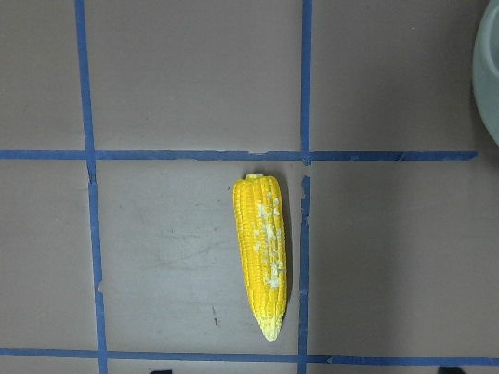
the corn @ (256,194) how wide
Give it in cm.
4.8
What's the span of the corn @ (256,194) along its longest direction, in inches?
7.4
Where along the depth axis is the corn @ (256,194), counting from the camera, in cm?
44.9
